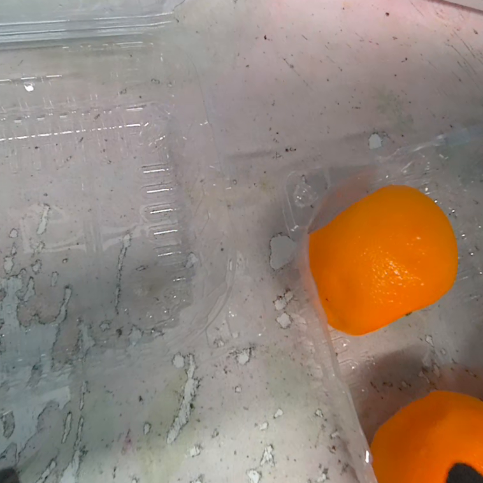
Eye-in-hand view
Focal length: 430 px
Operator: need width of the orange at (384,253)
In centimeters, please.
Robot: 6.7
